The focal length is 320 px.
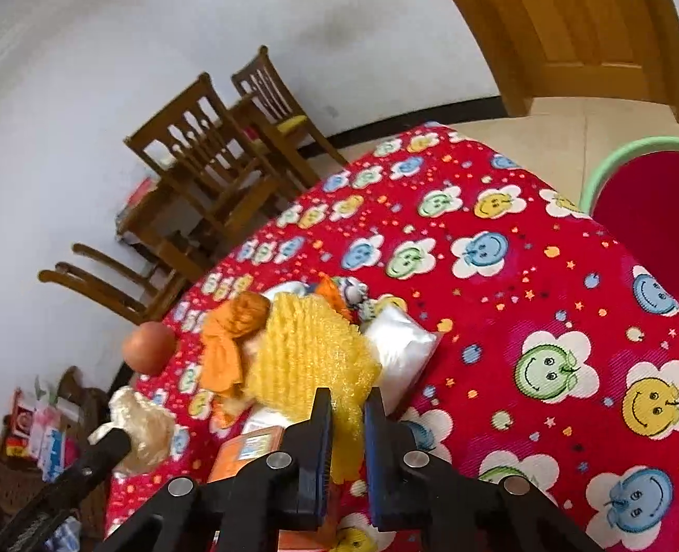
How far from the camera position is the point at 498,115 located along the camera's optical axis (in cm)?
135.0

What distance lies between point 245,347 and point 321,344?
2.32 inches

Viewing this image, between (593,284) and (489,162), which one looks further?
(489,162)

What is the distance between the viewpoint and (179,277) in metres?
1.247

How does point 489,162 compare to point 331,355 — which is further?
point 489,162

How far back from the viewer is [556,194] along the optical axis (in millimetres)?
176

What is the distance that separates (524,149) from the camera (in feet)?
3.619

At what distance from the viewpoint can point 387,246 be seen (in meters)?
0.239

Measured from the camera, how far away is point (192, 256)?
49.48 inches

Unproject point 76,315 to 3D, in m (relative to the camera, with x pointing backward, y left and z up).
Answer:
(-1.798, 1.960, -0.216)

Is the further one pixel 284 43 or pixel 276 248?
pixel 284 43

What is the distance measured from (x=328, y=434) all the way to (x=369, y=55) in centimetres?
187.4

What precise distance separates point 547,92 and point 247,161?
1.510 metres

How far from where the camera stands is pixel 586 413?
0.092 meters

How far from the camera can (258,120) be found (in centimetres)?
131.3

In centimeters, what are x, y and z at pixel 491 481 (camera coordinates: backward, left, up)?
(-10.0, -6.1, -8.1)

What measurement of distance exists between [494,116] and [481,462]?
1709 mm
